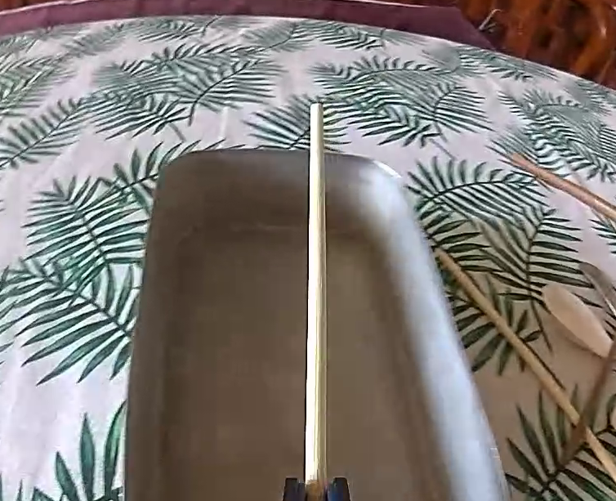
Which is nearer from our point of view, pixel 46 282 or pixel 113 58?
pixel 46 282

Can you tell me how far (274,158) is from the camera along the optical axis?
260mm

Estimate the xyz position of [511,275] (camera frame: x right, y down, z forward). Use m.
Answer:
(0.128, 0.011, 0.299)

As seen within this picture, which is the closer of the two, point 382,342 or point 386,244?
point 382,342

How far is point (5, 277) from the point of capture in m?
0.247

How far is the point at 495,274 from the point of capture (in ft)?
0.974

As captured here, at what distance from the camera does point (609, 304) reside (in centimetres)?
29.6

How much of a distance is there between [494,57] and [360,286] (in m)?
0.510

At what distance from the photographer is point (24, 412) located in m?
0.192

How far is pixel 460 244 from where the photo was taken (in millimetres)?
311

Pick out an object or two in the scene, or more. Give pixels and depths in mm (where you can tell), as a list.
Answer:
- grey metal tray [228, 386]: 215 mm
- pale chopstick [315, 304]
- brown chopstick [609, 360]: 256 mm

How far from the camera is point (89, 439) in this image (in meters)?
0.188

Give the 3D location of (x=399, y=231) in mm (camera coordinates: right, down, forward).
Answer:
(46, -10, 251)

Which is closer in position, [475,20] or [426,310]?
[426,310]

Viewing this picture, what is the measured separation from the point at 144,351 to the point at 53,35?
20.79 inches

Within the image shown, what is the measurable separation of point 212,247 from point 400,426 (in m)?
0.137

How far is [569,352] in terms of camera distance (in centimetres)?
25.9

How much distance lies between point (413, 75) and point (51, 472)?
48.6cm
